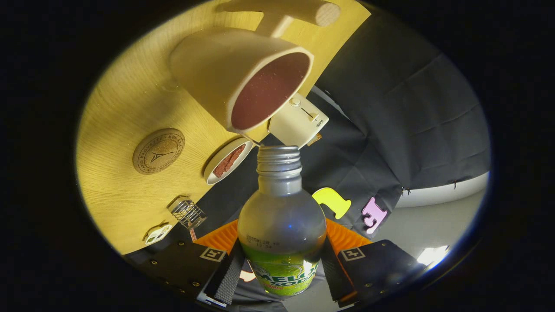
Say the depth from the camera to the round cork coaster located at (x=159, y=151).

15.1 cm

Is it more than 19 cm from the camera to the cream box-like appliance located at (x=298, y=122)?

yes

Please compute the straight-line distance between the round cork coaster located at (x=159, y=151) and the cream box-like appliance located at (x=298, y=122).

34.9 cm

